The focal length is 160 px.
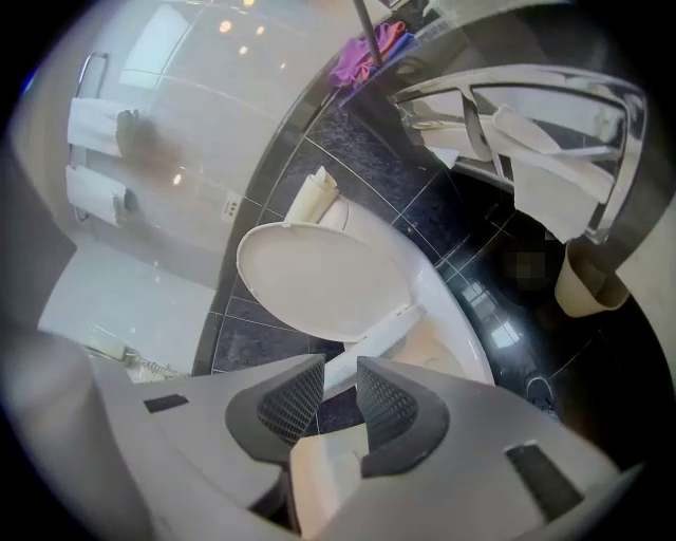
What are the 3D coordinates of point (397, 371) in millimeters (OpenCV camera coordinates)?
(32, 53, 77)

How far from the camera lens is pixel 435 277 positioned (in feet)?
1.367

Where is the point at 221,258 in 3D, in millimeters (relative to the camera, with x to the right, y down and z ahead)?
(-447, -63, 524)

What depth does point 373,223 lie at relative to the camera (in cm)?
42.1

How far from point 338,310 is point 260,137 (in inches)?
20.26

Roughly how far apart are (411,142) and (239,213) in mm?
504

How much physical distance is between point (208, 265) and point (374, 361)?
0.702 meters

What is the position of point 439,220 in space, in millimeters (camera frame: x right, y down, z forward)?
(426, -231, 592)

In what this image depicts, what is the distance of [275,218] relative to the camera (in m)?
0.475

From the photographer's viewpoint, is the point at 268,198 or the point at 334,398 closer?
the point at 268,198

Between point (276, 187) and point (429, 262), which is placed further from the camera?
point (429, 262)

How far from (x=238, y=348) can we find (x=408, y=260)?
686 millimetres

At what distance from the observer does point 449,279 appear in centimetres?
71.2

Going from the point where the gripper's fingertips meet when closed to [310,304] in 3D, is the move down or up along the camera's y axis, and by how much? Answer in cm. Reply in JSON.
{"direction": "down", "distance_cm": 3.1}

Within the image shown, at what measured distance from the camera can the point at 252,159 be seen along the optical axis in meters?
0.343

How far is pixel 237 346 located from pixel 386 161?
0.835 m

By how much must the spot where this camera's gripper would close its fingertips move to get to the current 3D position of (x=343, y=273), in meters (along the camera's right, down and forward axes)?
(0.018, -0.057, 0.268)

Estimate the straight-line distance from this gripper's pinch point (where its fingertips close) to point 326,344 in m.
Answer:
0.793

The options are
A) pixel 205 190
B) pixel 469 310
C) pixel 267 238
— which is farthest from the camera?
pixel 469 310

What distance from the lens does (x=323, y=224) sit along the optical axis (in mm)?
390

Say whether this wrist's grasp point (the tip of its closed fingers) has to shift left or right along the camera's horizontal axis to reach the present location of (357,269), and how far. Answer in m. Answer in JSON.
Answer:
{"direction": "right", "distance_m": 0.049}

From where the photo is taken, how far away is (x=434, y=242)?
2.212 ft

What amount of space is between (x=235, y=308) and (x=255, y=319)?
0.344 feet

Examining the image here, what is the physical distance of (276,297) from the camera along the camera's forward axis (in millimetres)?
419

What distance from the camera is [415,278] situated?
44.5 centimetres

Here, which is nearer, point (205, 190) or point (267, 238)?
point (267, 238)

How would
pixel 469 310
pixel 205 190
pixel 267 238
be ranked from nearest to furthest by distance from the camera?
1. pixel 267 238
2. pixel 205 190
3. pixel 469 310
